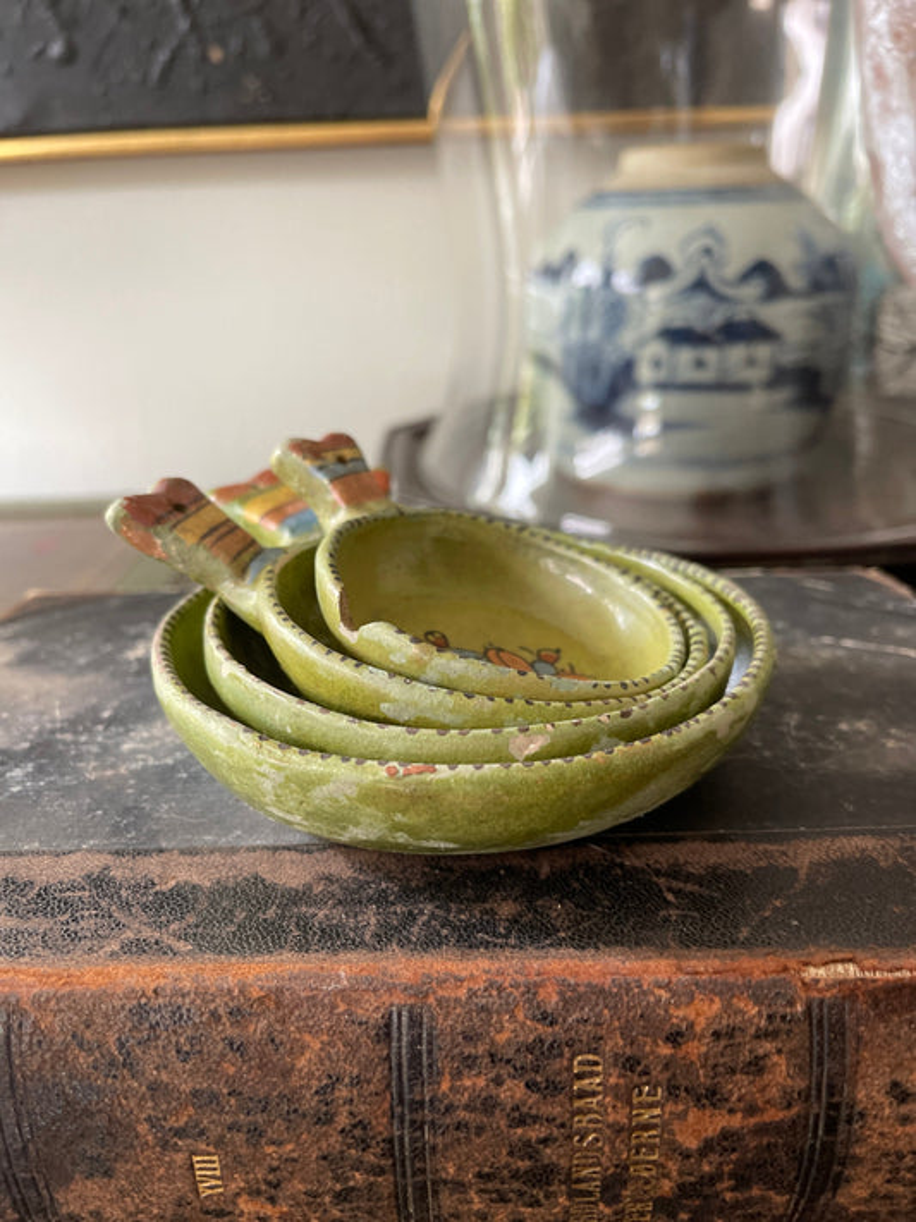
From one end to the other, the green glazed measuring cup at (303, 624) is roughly 10.2 cm.
